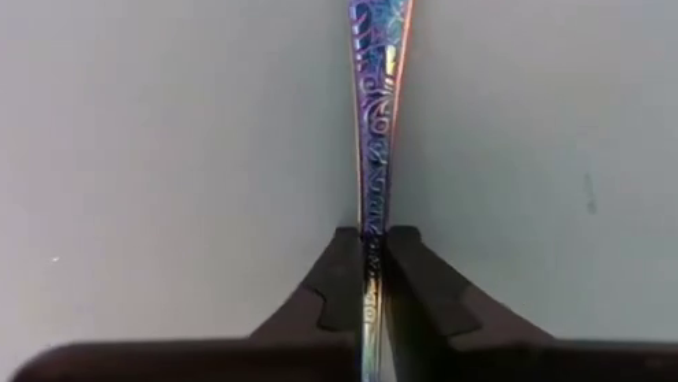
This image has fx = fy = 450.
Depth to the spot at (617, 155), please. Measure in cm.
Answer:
~9.3 centimeters
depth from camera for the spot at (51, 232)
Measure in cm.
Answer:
~11.2 centimeters
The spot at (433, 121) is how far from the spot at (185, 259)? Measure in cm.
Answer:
~6.9 centimeters
